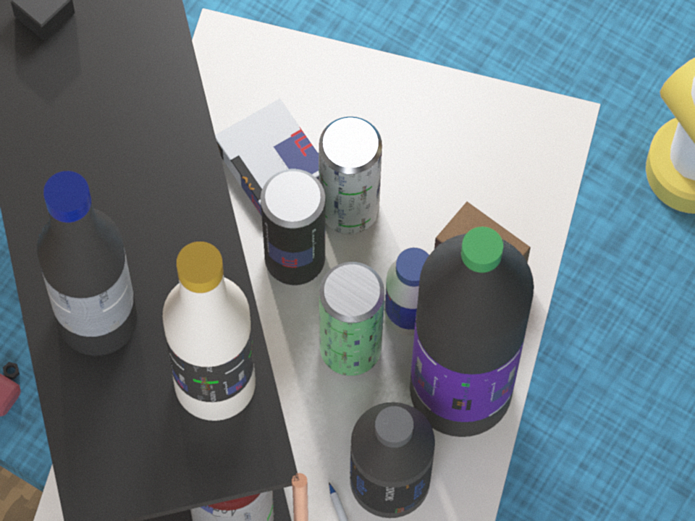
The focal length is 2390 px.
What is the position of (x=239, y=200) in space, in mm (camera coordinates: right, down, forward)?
(-95, -53, 2108)

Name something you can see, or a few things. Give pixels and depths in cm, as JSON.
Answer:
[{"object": "bottle", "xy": [470, 331], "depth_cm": 180.5}]

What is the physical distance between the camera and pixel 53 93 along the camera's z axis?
187.1cm

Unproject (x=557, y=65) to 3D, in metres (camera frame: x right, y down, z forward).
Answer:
(0.190, -0.176, 2.161)

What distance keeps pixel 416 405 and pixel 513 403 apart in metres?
0.085

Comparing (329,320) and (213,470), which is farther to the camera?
(329,320)

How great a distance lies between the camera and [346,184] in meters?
1.994

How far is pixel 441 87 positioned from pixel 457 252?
396mm

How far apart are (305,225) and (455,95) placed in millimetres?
261

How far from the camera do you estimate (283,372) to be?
204.6cm

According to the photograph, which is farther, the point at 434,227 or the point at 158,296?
the point at 434,227

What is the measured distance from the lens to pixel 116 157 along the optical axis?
6.070 feet

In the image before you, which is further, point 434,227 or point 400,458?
point 434,227

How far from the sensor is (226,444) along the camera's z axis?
1.761m

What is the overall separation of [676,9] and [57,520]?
0.727 meters

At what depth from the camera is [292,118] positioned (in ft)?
6.922

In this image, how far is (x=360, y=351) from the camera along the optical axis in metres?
1.988

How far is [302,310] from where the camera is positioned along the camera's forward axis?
2.068m
